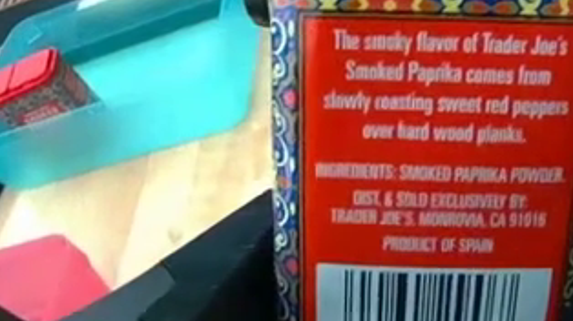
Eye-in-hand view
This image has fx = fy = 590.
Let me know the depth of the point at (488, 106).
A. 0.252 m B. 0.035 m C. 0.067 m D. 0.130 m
C
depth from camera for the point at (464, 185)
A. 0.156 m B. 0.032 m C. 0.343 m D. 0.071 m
D
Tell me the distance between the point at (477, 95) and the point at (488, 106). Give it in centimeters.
0.2 cm
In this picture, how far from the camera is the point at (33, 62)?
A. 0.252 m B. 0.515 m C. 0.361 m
B
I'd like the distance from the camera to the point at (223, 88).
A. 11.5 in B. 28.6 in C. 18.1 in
C
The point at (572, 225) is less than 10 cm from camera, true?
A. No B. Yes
B
